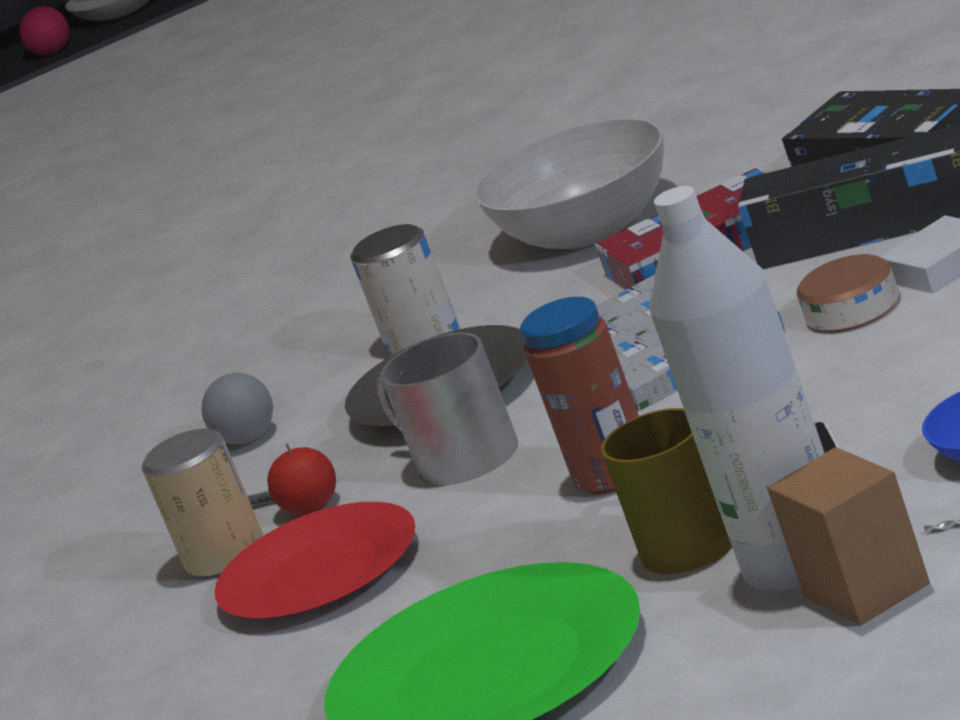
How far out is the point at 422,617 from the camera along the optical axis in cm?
250.1

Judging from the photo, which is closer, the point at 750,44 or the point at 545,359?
the point at 545,359

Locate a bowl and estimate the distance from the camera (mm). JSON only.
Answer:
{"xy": [572, 175], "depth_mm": 3216}

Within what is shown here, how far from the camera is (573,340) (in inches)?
100.87

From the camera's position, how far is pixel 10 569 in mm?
2889

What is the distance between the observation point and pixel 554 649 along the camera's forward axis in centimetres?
240.5

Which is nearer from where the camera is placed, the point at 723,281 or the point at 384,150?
the point at 723,281

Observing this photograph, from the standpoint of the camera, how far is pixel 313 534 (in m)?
2.72

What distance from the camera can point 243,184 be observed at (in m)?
3.64

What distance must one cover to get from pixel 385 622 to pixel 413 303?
546mm

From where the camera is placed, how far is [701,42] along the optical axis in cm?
354.4

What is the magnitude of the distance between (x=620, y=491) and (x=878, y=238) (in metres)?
0.55

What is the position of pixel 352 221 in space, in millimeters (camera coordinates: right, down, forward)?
(-136, -148, 3406)

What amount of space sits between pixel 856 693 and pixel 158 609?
73.1 cm

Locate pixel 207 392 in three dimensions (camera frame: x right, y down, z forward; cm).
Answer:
(-25.2, 3.0, 294.6)

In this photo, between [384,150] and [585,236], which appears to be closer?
[585,236]

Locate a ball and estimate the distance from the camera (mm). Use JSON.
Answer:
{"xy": [237, 407], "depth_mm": 2926}

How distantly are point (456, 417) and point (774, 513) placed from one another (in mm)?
435

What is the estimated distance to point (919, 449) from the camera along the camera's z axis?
8.218 ft
